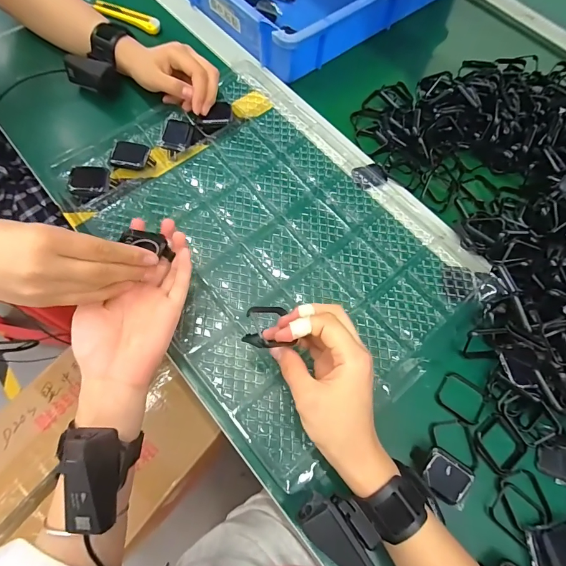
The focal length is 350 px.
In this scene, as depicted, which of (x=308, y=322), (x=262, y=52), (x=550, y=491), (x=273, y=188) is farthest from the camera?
(x=262, y=52)

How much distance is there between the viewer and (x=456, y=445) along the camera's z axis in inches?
13.03

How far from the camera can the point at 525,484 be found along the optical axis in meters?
0.32

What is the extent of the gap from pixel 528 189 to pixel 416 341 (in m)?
0.27

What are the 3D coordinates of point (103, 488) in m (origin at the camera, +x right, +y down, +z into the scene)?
(-0.128, 0.147, 0.254)

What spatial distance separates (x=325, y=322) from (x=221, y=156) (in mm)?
279

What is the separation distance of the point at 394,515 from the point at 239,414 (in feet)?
0.49

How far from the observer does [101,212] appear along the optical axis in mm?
404

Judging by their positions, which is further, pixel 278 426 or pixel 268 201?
pixel 268 201

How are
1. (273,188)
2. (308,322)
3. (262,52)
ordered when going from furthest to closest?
(262,52) → (273,188) → (308,322)

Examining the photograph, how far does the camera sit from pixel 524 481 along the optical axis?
0.32 meters

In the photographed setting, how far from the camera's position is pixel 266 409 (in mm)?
335

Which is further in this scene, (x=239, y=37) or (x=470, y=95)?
(x=239, y=37)

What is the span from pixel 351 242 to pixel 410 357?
141mm

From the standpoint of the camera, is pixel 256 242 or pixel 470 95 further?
pixel 470 95

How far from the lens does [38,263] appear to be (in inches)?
10.04

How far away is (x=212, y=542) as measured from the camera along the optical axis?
485 mm

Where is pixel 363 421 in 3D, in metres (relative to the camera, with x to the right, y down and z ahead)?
(0.057, 0.099, 0.253)

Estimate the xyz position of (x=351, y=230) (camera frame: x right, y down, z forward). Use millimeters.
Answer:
(80, -62, 414)

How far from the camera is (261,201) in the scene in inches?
16.80

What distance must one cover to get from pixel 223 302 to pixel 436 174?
0.31 metres

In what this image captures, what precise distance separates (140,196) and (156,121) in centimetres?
11.3

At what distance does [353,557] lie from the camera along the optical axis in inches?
10.09
